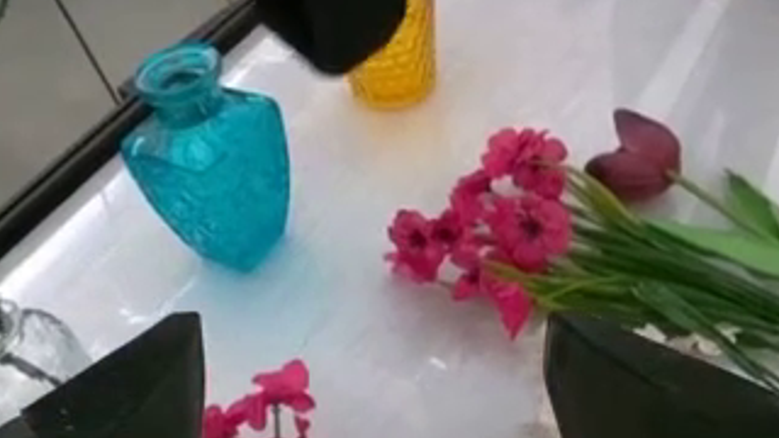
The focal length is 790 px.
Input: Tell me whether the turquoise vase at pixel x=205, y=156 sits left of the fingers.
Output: yes
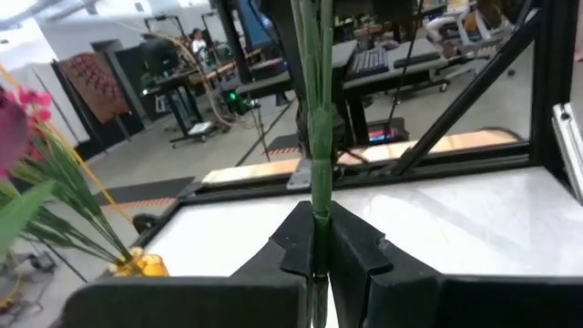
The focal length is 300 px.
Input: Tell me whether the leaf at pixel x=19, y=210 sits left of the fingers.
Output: yes
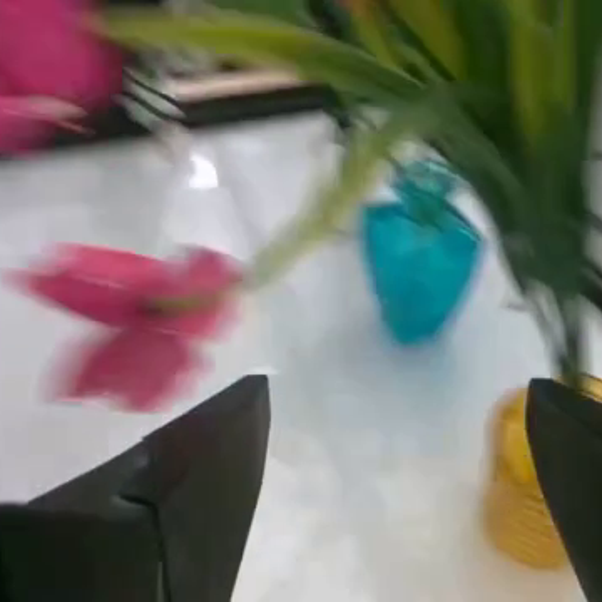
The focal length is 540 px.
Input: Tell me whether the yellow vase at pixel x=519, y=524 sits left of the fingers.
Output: no
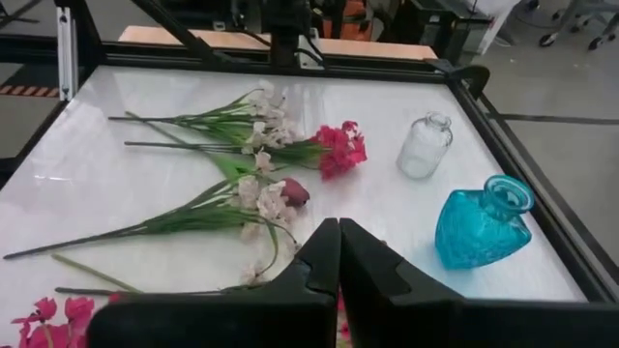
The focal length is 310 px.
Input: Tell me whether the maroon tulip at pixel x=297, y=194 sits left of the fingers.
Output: yes
